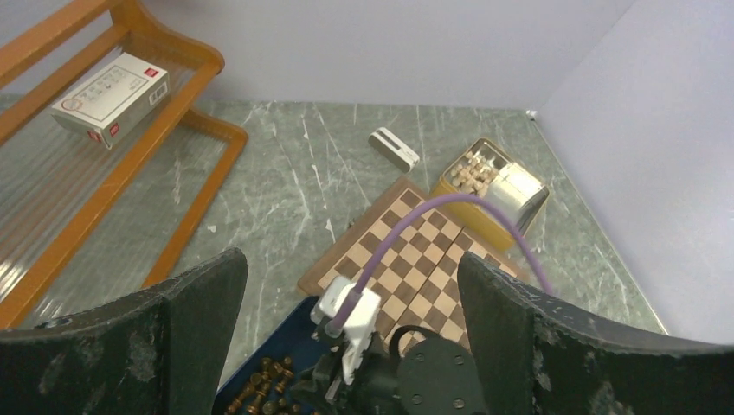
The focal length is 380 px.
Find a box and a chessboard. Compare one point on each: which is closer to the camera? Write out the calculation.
Box: at (103, 108), depth: about 38.7 cm
Chessboard: at (414, 283), depth: about 57.5 cm
Compare the depths: 38.7 < 57.5
Closer: box
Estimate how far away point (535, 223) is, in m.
0.76
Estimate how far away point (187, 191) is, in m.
0.57
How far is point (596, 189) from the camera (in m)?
0.87
